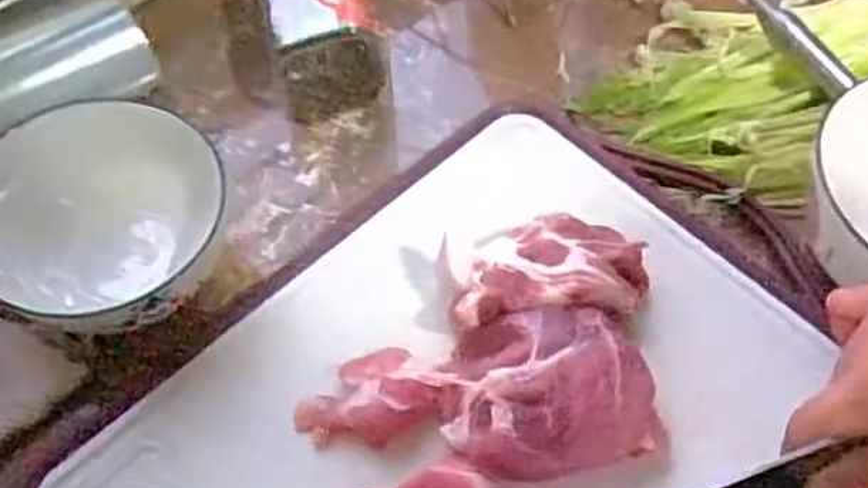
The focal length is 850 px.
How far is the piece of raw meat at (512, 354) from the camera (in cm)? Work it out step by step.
Endpoints: (293, 420), (661, 420)
Physical size ≈ 18.5 cm
Size in pixels = 661 − 293 = 368 px
Distance from the camera = focal length × physical size ÷ size in pixels = 850 × 18.5 ÷ 368 = 42.7 cm
